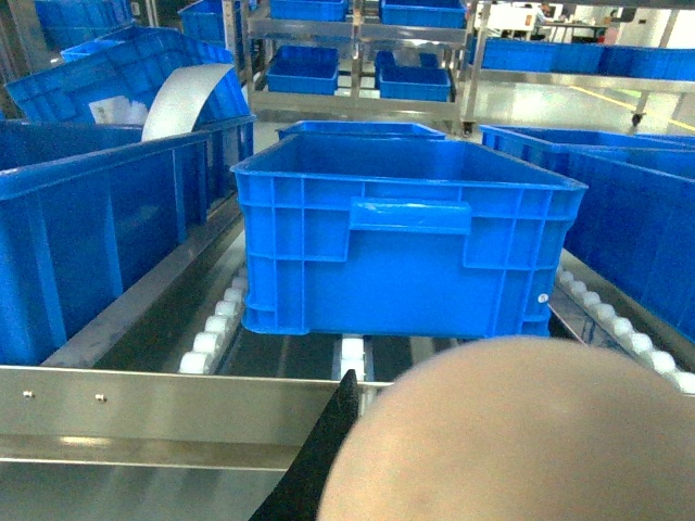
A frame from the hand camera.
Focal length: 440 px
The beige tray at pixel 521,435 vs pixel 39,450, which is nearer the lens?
the beige tray at pixel 521,435
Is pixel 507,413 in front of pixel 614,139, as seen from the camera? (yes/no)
yes
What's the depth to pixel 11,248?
~31.0 cm
